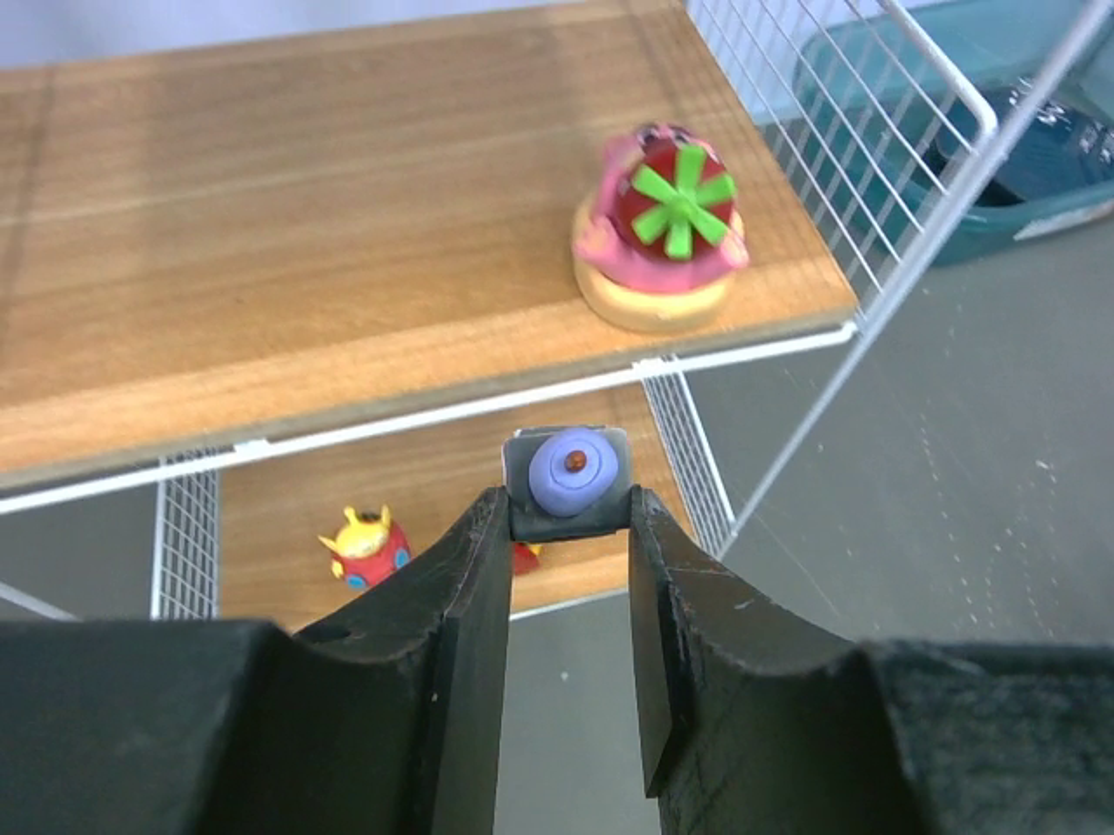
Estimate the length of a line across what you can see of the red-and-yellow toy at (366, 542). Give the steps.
True span ≈ 3.8 cm
Opposite edges: (333, 563), (397, 524)
Span in pixels = √((397 - 333)² + (563 - 524)²) = 75 px
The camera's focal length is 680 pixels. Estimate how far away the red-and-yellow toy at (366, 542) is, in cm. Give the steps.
Distance from the camera = focal length × true span / span in pixels = 680 × 3.8 / 75 = 34.5 cm
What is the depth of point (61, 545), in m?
0.427
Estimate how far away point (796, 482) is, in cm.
46.8
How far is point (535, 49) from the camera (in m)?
0.284
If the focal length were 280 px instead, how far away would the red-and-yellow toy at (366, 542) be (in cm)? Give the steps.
Distance from the camera = focal length × true span / span in pixels = 280 × 3.8 / 75 = 14.2 cm
